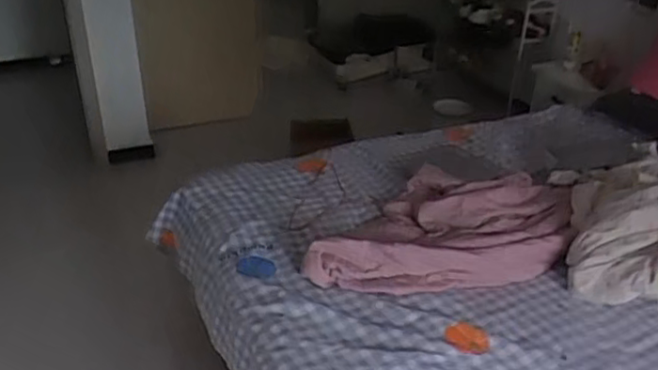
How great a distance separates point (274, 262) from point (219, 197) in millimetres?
347

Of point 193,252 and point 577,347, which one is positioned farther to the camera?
point 193,252

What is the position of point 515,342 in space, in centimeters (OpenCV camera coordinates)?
(40.5, 34.2, 140.5)

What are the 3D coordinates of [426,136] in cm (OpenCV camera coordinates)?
(29.9, -14.9, 198.5)

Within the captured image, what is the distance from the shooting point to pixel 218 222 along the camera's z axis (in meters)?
1.792

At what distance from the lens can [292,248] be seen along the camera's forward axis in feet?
5.509

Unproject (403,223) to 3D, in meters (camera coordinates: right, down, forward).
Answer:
(0.196, 0.102, 1.695)

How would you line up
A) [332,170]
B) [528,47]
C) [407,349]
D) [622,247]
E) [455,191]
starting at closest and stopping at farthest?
[407,349] → [622,247] → [455,191] → [332,170] → [528,47]

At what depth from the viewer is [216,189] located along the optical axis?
1928mm

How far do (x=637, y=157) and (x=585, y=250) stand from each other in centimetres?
42.3

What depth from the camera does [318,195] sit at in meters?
1.907

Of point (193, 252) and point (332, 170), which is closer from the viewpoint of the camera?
point (193, 252)

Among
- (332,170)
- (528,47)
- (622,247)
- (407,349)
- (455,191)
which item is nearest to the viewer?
(407,349)

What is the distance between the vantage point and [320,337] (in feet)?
4.628

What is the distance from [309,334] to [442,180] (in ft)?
1.928

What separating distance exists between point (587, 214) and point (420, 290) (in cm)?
47.5

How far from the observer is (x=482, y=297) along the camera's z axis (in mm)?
1536

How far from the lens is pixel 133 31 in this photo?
2.764m

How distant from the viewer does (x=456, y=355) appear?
4.432 ft

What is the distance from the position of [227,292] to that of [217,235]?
201 mm

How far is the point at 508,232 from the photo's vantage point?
1.598m

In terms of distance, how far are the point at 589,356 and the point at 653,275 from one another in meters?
0.233

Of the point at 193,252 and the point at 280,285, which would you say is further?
the point at 193,252
